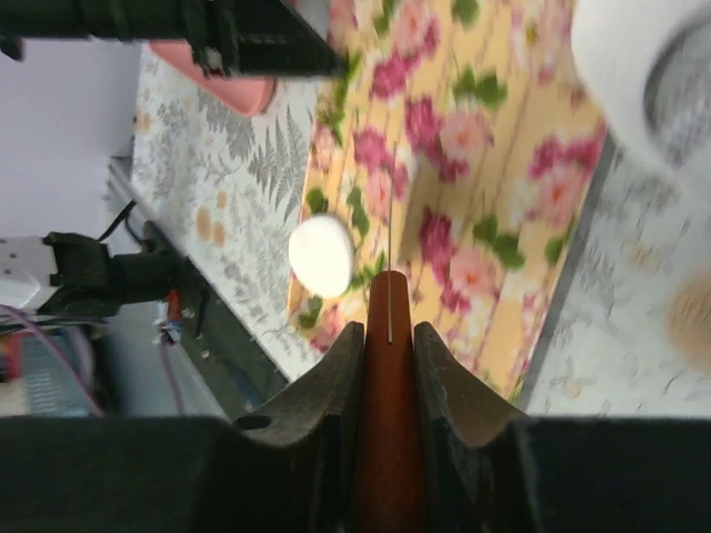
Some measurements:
Question: How far is point (117,343) from where the picture was taken, in cm? Leave out the unit.
Answer: 85.6

Question: Is point (108,164) further away from the camera than point (388,109)? (Y/N)
Answer: Y.

Question: Judge whether point (116,309) lies more than 80 cm away from the camera. (Y/N)
Answer: N.

Question: From this vantage point, how far off is point (386,184), in cm? Leave out the unit.
Answer: 32.7

Question: What's the distance from my viewpoint to point (64,403), in cm? Leave out the unit.
Answer: 86.6

Question: i need the depth for point (99,114)
(Unit: cm) Leave out the unit.
Answer: 78.7

